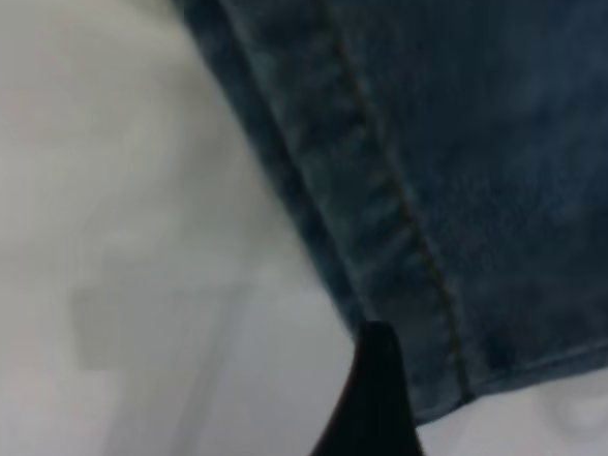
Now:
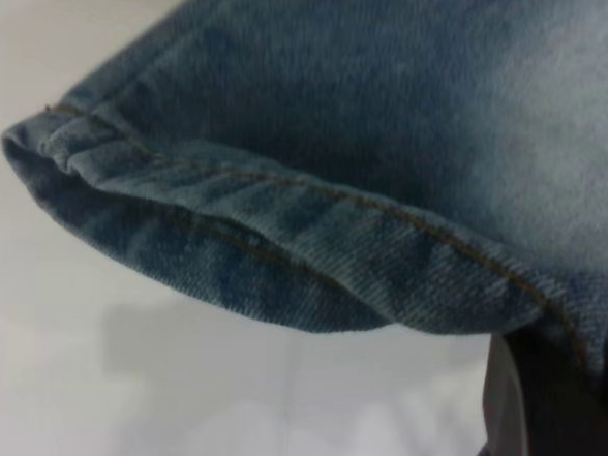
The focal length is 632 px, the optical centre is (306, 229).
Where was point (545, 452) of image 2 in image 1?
on the gripper
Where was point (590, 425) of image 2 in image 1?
on the gripper
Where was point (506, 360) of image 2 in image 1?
on the gripper
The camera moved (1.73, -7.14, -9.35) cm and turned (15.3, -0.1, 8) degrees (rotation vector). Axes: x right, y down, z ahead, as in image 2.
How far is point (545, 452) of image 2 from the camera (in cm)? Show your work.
Same point in image 1: it moves with the camera, so can't triangulate
Depth ≈ 8.3 cm
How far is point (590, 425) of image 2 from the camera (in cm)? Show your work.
Same point in image 1: it moves with the camera, so can't triangulate
Depth ≈ 9.1 cm
